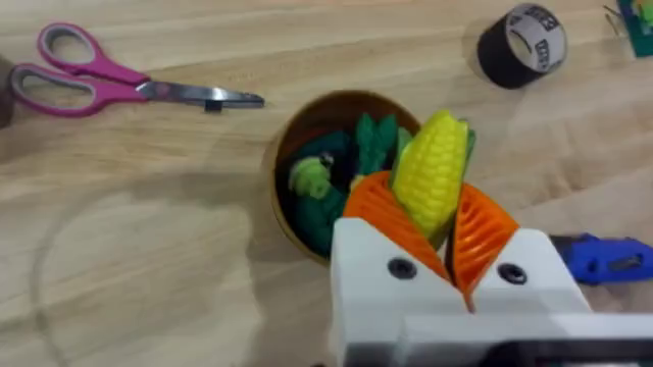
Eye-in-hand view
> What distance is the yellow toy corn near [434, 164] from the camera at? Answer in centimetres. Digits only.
15.8
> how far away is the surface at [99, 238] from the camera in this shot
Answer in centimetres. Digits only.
31.8
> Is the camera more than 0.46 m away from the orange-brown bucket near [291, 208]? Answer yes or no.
No.
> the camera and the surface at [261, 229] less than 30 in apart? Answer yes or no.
Yes.
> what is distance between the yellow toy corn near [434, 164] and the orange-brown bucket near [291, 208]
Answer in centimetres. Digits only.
19.0
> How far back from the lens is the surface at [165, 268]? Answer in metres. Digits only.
0.325
